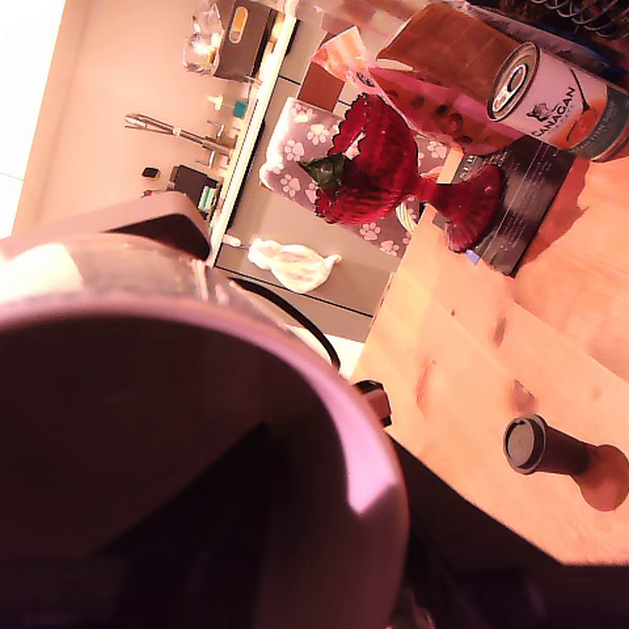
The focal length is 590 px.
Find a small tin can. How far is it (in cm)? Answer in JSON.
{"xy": [544, 97], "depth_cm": 39.7}
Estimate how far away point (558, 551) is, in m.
0.364
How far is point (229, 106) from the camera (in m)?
2.154
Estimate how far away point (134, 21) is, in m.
2.034
